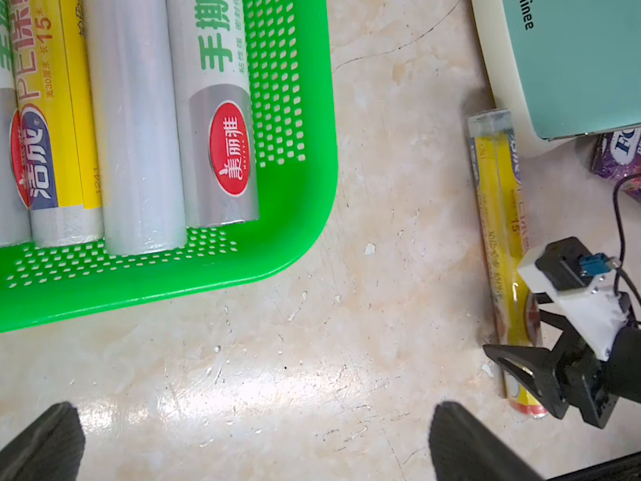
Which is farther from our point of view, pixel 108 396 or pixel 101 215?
pixel 108 396

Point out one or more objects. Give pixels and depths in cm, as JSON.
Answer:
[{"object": "plain silvery roll", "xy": [129, 82], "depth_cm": 19.9}, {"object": "red oval badge", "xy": [230, 148], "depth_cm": 22.3}]

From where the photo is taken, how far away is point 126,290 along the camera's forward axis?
0.195 meters

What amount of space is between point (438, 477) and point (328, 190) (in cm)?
17.6

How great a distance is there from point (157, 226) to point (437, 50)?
0.347 meters

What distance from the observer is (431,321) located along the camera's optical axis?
440mm

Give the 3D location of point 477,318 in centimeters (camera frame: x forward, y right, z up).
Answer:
(47.4, 16.6, -7.8)

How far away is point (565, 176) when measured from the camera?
1.755ft

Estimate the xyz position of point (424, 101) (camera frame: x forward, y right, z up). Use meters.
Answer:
(0.415, 0.102, 0.135)

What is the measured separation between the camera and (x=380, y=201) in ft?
1.302

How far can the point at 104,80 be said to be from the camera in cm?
19.3

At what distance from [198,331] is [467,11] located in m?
0.413

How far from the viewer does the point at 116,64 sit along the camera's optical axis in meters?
0.194

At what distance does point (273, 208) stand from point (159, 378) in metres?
0.159

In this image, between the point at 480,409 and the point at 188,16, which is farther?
the point at 480,409

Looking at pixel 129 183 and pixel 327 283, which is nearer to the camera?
pixel 129 183

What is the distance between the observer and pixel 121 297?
0.636 ft

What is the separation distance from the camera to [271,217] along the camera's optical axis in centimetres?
26.4
